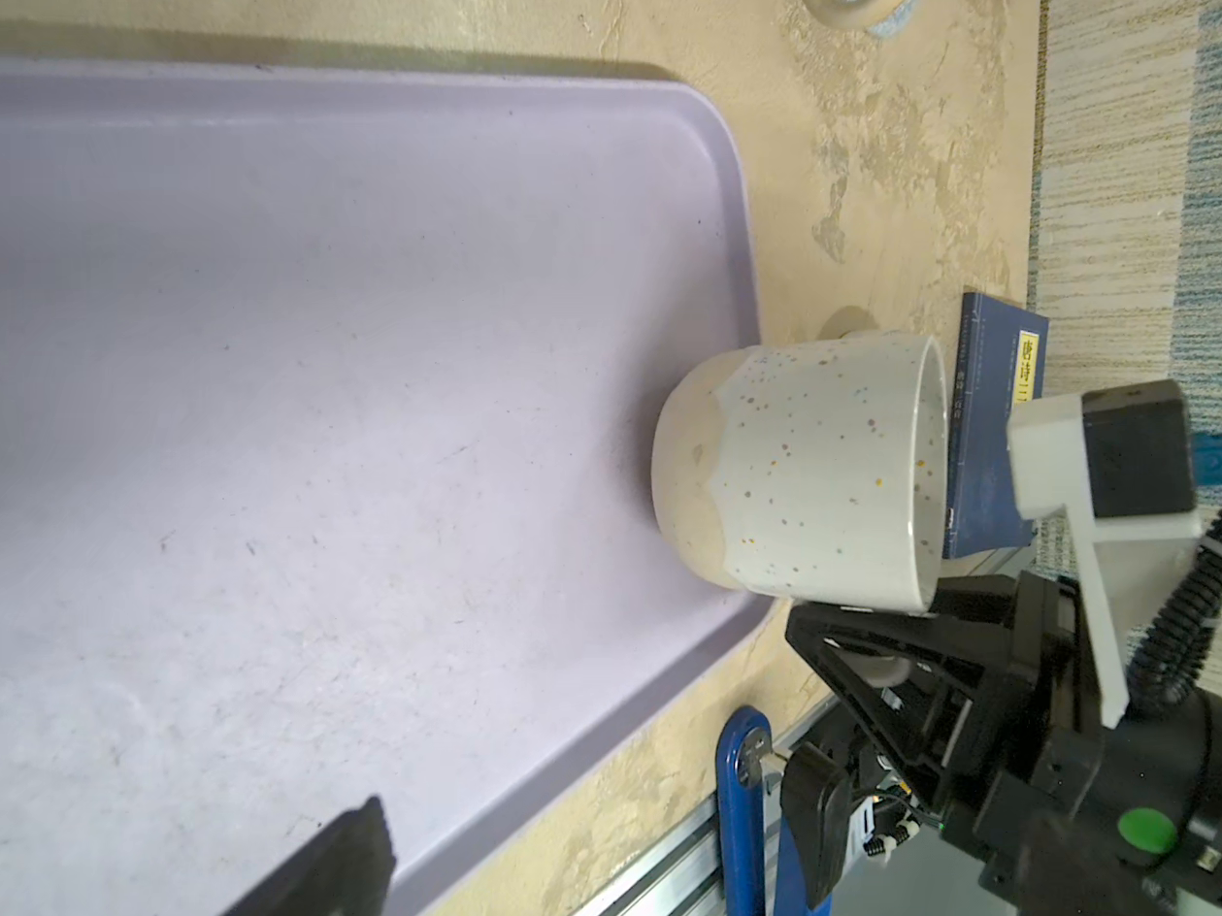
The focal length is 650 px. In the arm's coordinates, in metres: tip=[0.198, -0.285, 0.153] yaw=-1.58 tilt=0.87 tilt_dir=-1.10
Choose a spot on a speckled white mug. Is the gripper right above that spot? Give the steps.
Speckled white mug: pixel (800, 440)
Spot straight below the gripper: (343, 632)
Offset right in the picture ≈ 0.113 m
Offset up in the picture ≈ 0.050 m
Picture right, in the arm's axes = (cos(yaw), sin(yaw)) = (cos(-1.58), sin(-1.58)) = (-0.009, -1.000)
Picture up, in the arm's axes = (-sin(yaw), cos(yaw)) = (1.000, -0.009)
Move = offset right × picture right + offset up × picture up = 0.113 × (-0.009, -1.000) + 0.050 × (1.000, -0.009) = (0.049, -0.113) m
New position = tip + move = (0.198, -0.285) + (0.049, -0.113) = (0.247, -0.398) m
Distance to move = √(0.049² + (-0.113)²) = 0.123 m
Lined up (within 0.02 m)? 0.123 ≥ 0.02, so no
